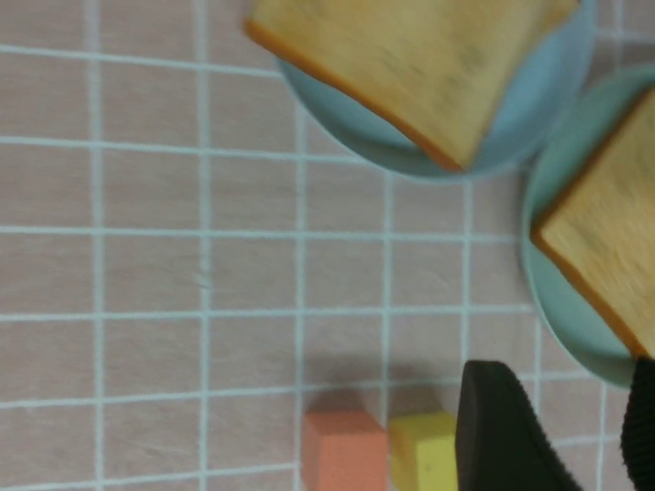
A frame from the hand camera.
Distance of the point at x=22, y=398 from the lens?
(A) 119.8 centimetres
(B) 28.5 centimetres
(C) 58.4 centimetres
B
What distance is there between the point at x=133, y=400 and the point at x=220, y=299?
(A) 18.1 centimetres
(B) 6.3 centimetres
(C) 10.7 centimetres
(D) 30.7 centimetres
B
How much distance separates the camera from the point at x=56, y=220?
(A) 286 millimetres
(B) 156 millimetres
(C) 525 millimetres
A
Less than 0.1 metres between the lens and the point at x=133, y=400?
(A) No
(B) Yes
A
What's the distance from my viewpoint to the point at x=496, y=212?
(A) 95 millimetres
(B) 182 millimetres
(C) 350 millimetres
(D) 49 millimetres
C
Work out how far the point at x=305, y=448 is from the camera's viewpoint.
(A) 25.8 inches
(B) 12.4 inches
B
